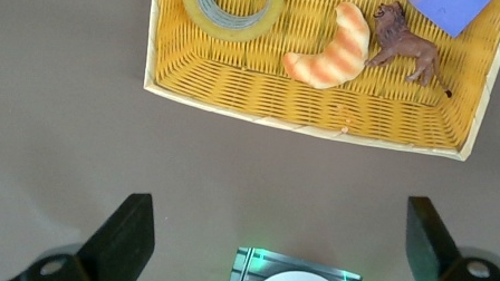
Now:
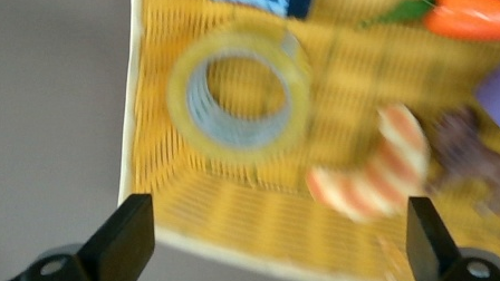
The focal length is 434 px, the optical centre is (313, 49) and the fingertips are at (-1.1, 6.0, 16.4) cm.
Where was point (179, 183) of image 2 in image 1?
[188, 65]
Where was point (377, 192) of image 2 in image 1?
[333, 63]
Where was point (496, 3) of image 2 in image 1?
out of view
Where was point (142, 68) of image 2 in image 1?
out of view
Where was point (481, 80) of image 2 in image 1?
out of view
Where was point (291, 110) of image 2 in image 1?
[271, 2]
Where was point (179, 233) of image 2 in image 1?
[189, 96]
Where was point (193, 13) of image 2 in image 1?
out of view
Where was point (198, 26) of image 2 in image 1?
out of view
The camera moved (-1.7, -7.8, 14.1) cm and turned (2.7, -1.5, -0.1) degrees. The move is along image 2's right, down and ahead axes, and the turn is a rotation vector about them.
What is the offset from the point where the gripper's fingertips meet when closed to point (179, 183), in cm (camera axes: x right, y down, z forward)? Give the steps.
Same point in image 1: (188, 65)
Lens distortion: small
Without the rotation = (188, 65) rotated by (-2.7, 1.5, 0.1) degrees = (200, 85)
Parallax in y = 85 - 183 = -98 px
Pixels from centre = 85 - 49 = 36 px
Depth = (focal length * move down - pixels from centre * move ahead) / parallax = (434 * (-7.8) - 36 * 14.1) / (-98) = (-3385.2 - 507.6) / (-98) = -3892.8 / (-98) = 39.7 cm
Right of the camera ~ -12.4 cm
Down from the camera ~ 12.4 cm
From the fingertips = (right, down, depth) - fingertips = (-12.4, 12.4, 39.7) - (-1.1, 6.0, 16.4) = (-11.3, 6.4, 23.3) cm
Would the fingertips close on that exact spot? no
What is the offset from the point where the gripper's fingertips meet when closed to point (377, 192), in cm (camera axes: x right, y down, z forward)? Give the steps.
Same point in image 1: (333, 63)
Lens distortion: small
Without the rotation = (333, 63) rotated by (-2.7, 1.5, 0.1) degrees = (344, 84)
Parallax in y = 84 - 192 = -108 px
Pixels from centre = 84 - 49 = 35 px
Depth = (focal length * move down - pixels from centre * move ahead) / parallax = (434 * (-7.8) - 35 * 14.1) / (-108) = (-3385.2 - 493.5) / (-108) = -3878.7 / (-108) = 35.9 cm
Right of the camera = (x - centre x) * depth / focal length = (377 - 313) * 35.9 / 434 = 5.3 cm
Down from the camera = (y - centre y) * depth / focal length = (192 - 49) * 35.9 / 434 = 11.8 cm
From the fingertips = (right, down, depth) - fingertips = (5.3, 11.8, 35.9) - (-1.1, 6.0, 16.4) = (6.4, 5.8, 19.5) cm
Would the fingertips close on that exact spot? no
